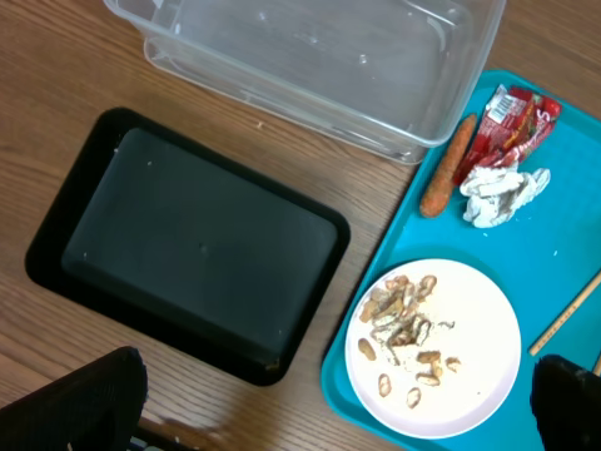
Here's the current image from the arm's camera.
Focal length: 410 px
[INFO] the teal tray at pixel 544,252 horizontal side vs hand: right
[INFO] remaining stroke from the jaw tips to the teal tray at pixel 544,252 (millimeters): 325
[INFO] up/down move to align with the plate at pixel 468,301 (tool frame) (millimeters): down: 191
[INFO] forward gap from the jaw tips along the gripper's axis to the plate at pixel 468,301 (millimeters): 285
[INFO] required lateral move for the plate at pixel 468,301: right
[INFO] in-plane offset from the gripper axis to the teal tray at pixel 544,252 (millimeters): right: 228, then down: 154
